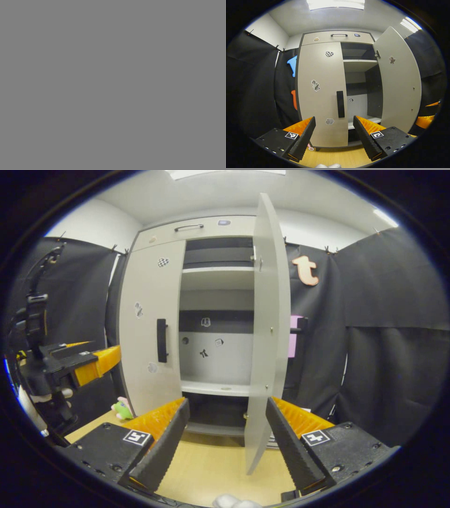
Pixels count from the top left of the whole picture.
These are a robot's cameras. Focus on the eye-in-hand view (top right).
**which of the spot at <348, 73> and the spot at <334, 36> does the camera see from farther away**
Probably the spot at <348, 73>.

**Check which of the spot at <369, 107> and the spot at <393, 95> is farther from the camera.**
I'd go with the spot at <369, 107>.

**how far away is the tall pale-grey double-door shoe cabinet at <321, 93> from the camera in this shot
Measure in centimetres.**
Somewhere near 37.2 cm.

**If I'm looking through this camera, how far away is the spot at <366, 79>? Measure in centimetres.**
It's about 67.9 cm away.

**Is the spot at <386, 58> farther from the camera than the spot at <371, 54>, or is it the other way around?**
The spot at <371, 54> lies farther out.

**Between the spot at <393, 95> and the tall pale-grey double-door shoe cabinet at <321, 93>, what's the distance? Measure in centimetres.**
Straight line: 37.8 cm.

